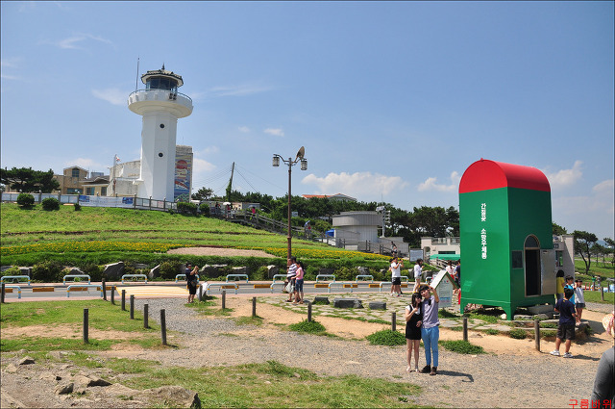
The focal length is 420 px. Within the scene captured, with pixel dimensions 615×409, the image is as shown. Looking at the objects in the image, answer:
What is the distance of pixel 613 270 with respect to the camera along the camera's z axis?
73.1m

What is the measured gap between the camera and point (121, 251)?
26.7 metres

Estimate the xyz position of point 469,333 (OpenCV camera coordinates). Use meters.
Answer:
(4.69, 3.73, 12.30)

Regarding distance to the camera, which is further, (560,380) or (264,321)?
(264,321)

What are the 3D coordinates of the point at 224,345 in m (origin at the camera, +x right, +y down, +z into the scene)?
(-2.11, 3.59, 10.80)

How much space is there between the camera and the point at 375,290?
80.2ft

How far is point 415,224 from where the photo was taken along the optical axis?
242ft

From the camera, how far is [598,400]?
4238 millimetres

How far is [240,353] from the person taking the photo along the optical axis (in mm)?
10055

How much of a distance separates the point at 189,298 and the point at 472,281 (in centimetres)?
1094

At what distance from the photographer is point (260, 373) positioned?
8.31 m

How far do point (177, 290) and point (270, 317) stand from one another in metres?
8.45

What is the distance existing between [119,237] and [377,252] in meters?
23.6

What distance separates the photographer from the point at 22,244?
2777cm

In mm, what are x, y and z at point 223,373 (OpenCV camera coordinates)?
(-1621, 3260, 8188)

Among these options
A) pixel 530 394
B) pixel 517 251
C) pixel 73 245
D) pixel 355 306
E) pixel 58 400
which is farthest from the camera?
pixel 73 245

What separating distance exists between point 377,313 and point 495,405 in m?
9.01

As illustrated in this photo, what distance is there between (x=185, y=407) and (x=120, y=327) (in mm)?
7316

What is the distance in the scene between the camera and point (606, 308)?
19.8 m

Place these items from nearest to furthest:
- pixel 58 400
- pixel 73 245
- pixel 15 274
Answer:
pixel 58 400
pixel 15 274
pixel 73 245

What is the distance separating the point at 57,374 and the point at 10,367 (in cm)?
116

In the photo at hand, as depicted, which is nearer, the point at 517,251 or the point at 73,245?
the point at 517,251
